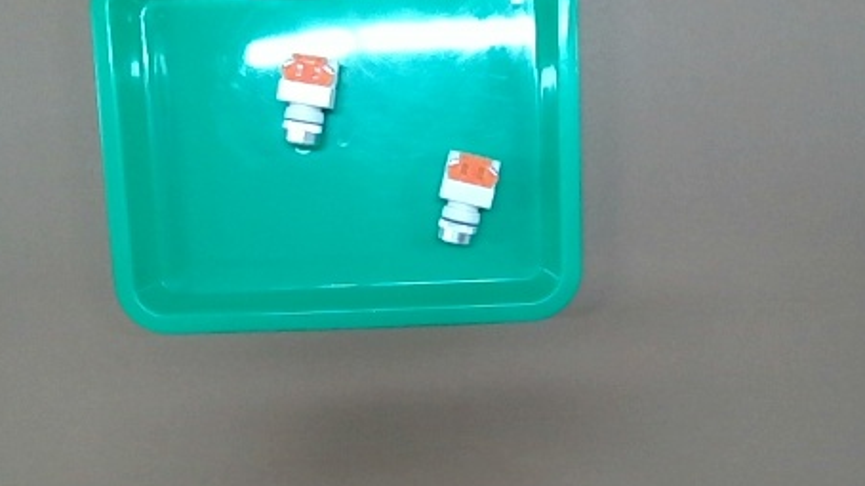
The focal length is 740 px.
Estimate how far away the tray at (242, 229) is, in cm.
51.5
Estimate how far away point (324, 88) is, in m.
0.503
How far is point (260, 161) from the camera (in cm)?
54.1
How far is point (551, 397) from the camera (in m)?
0.559
